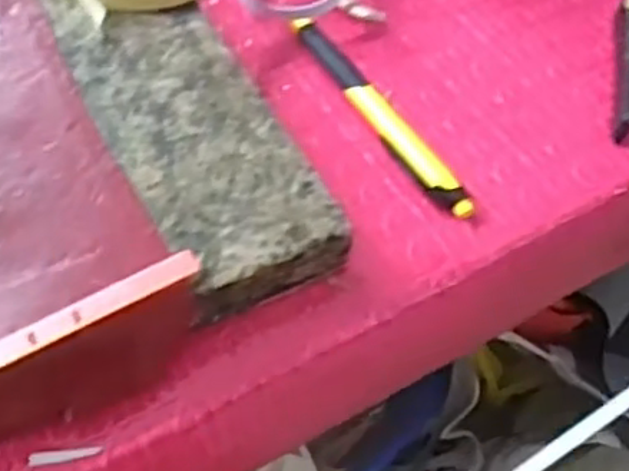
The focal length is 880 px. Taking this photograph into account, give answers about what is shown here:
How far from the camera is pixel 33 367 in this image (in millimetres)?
275

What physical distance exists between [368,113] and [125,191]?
0.365 feet

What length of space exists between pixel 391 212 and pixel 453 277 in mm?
35

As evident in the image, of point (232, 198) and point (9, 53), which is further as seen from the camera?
point (9, 53)

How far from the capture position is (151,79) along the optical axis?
13.65 inches

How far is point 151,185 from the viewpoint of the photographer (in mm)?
317

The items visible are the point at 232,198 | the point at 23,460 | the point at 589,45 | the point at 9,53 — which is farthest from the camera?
the point at 589,45

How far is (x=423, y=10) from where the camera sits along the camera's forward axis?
41.4 cm

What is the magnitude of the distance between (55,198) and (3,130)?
38 mm

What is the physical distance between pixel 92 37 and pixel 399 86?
5.19 inches

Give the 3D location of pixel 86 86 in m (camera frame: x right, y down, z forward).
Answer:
(-0.089, -0.058, 0.340)

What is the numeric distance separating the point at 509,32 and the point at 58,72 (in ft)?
0.659

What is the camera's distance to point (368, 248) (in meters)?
0.338

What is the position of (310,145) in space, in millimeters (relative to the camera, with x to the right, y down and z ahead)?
(-2, -37, 369)

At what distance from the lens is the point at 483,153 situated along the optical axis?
14.51 inches

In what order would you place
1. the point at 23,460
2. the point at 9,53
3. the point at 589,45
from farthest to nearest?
1. the point at 589,45
2. the point at 9,53
3. the point at 23,460

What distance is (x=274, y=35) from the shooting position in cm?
40.1

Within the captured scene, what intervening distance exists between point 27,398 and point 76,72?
0.444ft

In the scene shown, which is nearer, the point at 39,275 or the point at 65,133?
the point at 39,275

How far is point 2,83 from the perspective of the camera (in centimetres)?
33.9

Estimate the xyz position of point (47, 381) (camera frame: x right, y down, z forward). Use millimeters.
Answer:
(-87, 48, 278)

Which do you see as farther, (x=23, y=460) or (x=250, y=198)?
(x=250, y=198)

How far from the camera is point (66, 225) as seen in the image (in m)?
0.306
